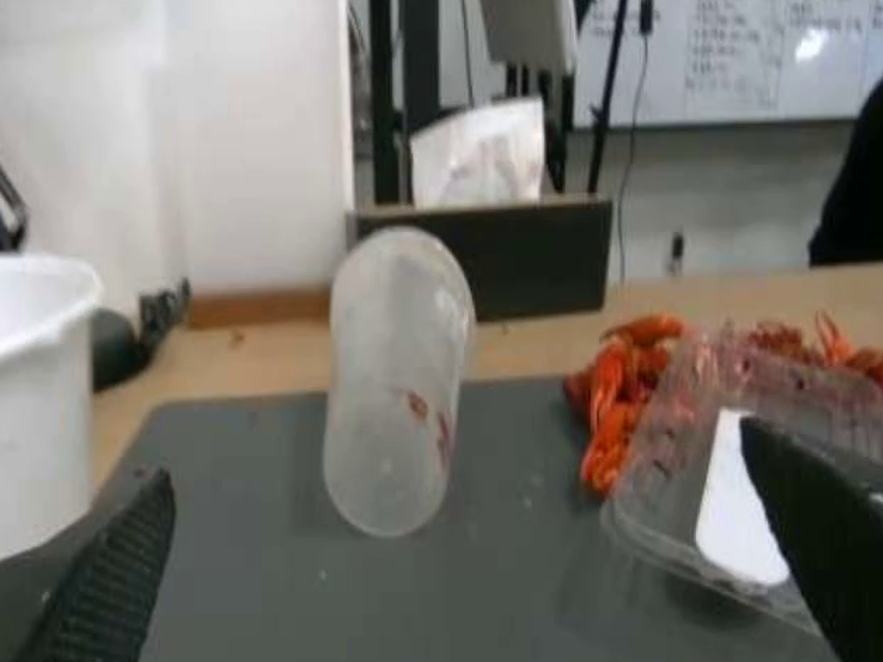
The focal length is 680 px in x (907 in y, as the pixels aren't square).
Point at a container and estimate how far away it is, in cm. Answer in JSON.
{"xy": [404, 318], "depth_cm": 35.0}
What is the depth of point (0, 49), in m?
0.605
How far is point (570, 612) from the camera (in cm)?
27.6
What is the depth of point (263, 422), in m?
0.449
